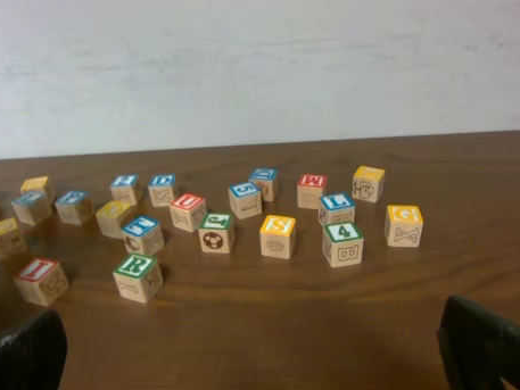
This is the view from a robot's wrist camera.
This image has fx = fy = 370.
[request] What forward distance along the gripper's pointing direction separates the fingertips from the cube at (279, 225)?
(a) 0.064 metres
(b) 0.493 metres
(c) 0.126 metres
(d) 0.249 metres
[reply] (d) 0.249 metres
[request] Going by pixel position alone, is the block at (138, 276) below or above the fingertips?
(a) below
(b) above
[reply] (b) above
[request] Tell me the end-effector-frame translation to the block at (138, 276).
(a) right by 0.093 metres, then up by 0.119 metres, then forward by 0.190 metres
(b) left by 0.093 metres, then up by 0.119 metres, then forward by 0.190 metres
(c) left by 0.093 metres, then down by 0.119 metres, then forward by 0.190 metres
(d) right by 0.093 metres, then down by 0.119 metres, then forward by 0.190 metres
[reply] (c) left by 0.093 metres, then down by 0.119 metres, then forward by 0.190 metres
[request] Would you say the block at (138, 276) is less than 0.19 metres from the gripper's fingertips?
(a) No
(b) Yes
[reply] (a) No
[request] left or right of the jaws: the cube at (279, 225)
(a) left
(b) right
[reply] (b) right
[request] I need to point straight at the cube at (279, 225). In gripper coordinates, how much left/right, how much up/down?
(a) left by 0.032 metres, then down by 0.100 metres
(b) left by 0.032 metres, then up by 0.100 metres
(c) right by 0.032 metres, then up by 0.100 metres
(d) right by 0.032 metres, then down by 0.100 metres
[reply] (d) right by 0.032 metres, then down by 0.100 metres
